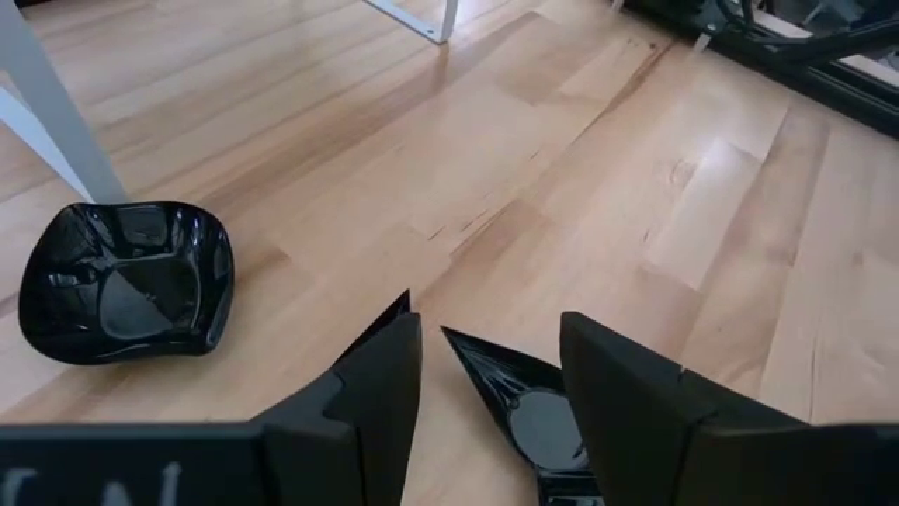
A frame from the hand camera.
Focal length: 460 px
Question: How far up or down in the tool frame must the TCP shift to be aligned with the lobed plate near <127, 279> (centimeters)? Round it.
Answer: 3 cm down

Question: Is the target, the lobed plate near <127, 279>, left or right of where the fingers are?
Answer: left

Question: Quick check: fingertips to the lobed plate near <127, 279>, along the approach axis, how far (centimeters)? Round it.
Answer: roughly 11 cm

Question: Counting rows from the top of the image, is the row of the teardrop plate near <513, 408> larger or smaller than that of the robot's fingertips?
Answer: larger

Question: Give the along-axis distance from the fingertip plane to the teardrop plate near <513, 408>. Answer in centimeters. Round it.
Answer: roughly 9 cm

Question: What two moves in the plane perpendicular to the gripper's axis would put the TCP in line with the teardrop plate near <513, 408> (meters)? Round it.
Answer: 0.02 m to the right and 0.09 m down

